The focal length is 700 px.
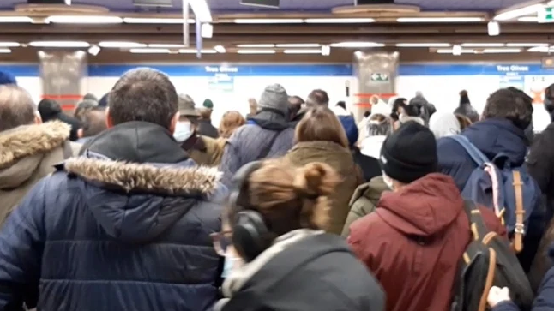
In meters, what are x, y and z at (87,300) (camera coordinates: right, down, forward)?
(-0.53, 0.41, 2.00)

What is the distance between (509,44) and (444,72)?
1.92 meters

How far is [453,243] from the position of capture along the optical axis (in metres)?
2.37

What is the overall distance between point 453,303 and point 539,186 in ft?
6.46

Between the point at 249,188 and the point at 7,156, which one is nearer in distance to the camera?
the point at 249,188

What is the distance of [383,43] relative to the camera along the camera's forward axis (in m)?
15.9

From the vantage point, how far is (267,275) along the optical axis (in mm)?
1266

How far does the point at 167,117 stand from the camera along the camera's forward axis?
2110mm

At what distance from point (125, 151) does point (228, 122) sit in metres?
4.88

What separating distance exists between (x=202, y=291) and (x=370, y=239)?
61 cm

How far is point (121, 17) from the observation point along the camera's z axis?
450 inches

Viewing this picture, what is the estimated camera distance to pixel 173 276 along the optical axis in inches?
79.5

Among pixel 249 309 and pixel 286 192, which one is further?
pixel 286 192

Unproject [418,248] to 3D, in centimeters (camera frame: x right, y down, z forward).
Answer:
(47, 31, 234)

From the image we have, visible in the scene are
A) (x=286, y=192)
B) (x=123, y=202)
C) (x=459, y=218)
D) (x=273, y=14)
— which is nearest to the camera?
(x=286, y=192)

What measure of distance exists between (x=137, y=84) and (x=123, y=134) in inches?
6.9

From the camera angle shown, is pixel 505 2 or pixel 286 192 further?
pixel 505 2

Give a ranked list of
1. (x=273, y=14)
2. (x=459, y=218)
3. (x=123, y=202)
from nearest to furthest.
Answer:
1. (x=123, y=202)
2. (x=459, y=218)
3. (x=273, y=14)

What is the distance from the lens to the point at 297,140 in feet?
12.6

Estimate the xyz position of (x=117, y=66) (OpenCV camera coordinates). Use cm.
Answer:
(-392, -220, 1731)

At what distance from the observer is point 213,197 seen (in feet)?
6.77

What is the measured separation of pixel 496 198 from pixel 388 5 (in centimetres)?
531

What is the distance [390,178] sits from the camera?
8.62 feet
